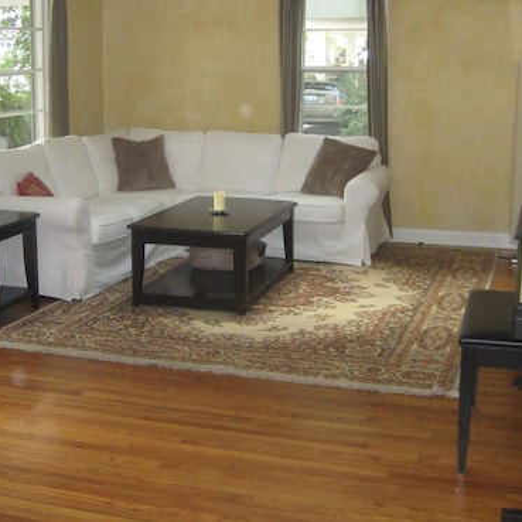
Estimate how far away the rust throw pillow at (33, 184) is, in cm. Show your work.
Edge pixels: (16, 192), (53, 193)
True span ≈ 24.0 cm
Span in pixels = √((53 - 16)² + (193 - 192)²) = 37 px
Focal length ≈ 960 px
Depth = focal length · true span / span in pixels = 960 · 24.0 / 37 = 622.7 cm
